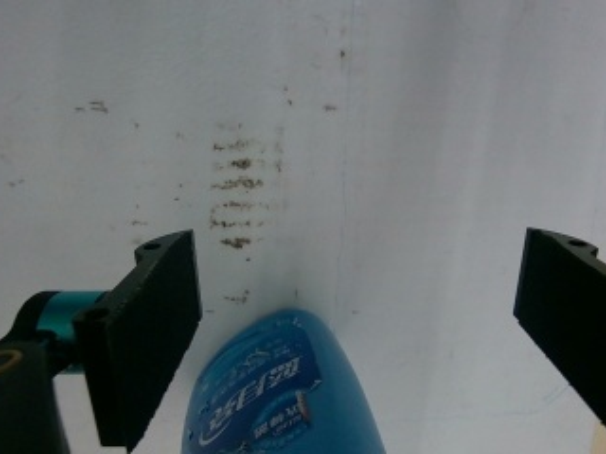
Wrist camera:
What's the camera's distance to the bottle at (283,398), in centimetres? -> Roughly 15.8 centimetres from the viewpoint.
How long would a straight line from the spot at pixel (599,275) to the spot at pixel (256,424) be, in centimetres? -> I get 12.3 centimetres.
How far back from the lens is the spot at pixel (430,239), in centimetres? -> Maybe 25.7 centimetres.
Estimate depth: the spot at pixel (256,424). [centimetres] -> The camera is 15.1 centimetres from the spot at pixel (256,424).
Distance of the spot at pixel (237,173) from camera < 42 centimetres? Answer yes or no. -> yes
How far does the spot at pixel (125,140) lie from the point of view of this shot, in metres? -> 0.223 metres from the camera.
